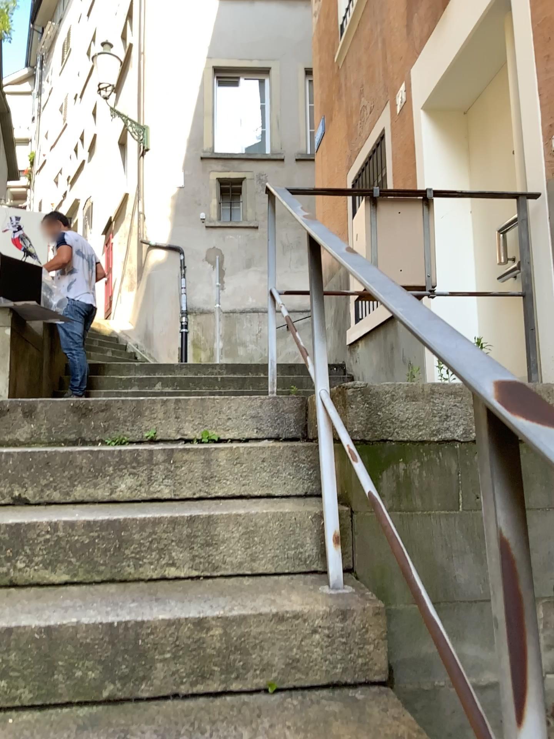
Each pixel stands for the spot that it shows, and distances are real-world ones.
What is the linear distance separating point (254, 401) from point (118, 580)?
0.98 m

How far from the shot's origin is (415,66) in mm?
4117

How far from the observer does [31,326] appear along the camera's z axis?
412cm

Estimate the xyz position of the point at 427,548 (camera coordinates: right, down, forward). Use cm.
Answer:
(41, 50, 169)

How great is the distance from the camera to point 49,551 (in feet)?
5.21

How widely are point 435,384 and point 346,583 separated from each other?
616 mm

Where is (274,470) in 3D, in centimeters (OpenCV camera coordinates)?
(-1, 33, 198)

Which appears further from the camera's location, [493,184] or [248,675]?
[493,184]

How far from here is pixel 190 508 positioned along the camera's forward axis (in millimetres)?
1731

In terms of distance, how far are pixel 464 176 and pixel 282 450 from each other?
286 centimetres

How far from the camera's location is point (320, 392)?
4.96 ft

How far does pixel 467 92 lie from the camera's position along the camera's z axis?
4027 millimetres

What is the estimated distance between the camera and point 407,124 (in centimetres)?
423

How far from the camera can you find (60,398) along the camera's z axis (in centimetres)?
232

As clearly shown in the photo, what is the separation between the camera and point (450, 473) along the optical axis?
1.71m

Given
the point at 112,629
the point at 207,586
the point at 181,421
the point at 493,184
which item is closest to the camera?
the point at 112,629

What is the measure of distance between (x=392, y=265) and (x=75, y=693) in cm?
197

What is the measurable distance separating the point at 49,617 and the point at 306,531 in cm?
68

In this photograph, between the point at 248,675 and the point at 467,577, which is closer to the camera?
the point at 248,675

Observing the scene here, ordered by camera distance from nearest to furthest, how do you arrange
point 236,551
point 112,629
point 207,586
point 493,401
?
1. point 493,401
2. point 112,629
3. point 207,586
4. point 236,551

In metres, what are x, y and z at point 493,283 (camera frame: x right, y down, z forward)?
(1.29, -0.50, 3.68)

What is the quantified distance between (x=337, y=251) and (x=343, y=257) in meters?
0.03
